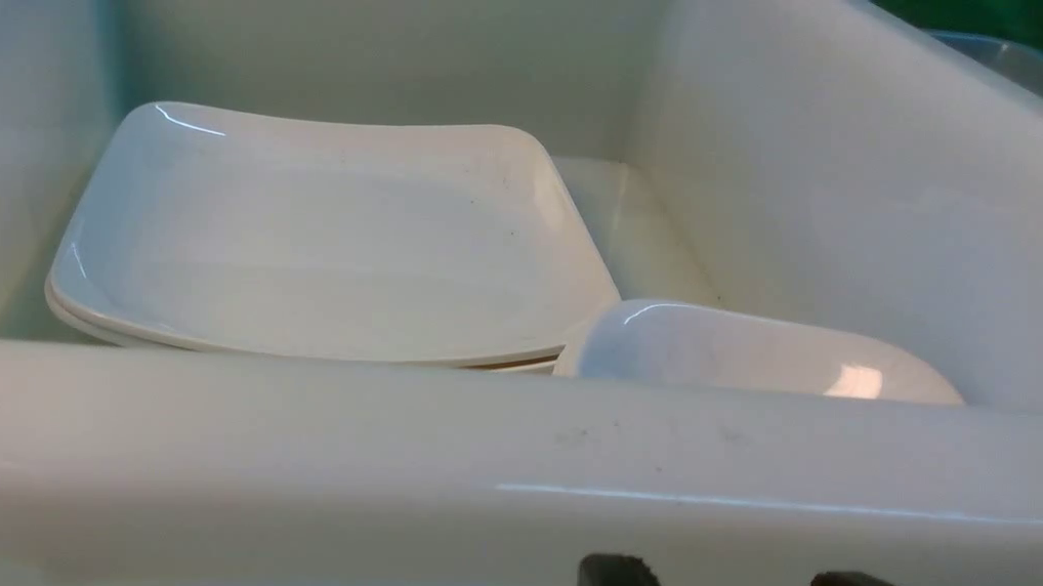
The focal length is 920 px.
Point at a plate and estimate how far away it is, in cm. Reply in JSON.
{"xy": [281, 237], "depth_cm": 42.3}
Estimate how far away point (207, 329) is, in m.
0.360
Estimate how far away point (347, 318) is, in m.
0.381
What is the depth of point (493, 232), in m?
0.443
